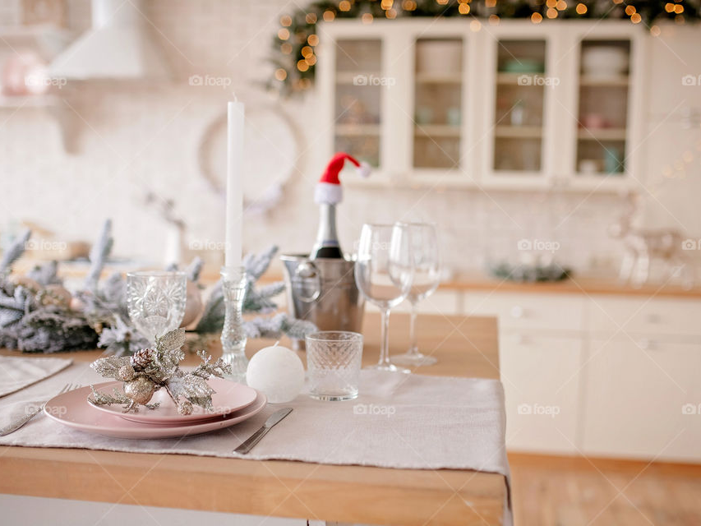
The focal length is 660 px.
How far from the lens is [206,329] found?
1.14 metres

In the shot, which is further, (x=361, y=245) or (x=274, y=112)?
(x=274, y=112)

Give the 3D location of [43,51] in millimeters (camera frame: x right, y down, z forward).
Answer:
(-1601, -1103, 3441)

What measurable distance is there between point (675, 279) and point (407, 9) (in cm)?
170

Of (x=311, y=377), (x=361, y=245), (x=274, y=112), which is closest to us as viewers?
(x=311, y=377)

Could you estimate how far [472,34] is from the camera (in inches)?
113

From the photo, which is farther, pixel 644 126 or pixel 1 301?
pixel 644 126

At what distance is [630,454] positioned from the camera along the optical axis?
2.66m

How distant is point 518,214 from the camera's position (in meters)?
3.16

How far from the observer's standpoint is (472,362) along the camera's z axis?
110cm

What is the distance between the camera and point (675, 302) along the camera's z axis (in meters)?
2.62

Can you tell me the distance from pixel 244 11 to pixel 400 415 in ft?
9.63

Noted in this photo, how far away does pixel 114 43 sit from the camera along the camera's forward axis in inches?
121

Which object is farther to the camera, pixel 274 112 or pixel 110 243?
pixel 274 112

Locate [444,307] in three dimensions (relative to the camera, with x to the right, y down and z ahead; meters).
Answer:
(0.40, 0.19, 2.77)

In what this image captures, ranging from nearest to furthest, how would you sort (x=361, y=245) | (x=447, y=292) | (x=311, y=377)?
(x=311, y=377) → (x=361, y=245) → (x=447, y=292)

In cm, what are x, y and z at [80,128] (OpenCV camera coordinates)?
(-143, -71, 349)

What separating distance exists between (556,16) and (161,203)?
210 cm

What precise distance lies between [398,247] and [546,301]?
181 cm

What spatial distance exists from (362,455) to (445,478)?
3.7 inches

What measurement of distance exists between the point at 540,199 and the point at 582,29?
78cm

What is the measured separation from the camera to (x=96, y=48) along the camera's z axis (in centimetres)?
306

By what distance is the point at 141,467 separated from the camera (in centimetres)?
65
